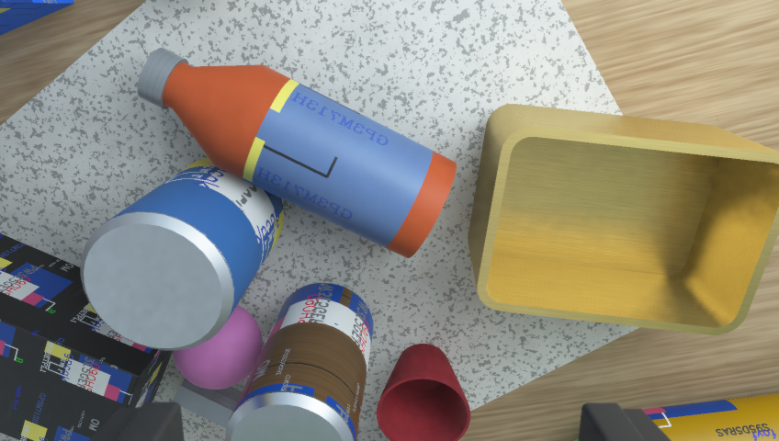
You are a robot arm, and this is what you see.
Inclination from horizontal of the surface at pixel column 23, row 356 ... 0°
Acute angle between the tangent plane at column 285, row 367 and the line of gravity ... 0°
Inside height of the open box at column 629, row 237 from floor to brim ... 0.062 m
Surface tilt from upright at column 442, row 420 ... 12°
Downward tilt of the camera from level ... 69°
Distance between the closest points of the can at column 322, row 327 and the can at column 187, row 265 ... 0.033 m
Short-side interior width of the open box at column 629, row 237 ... 0.092 m
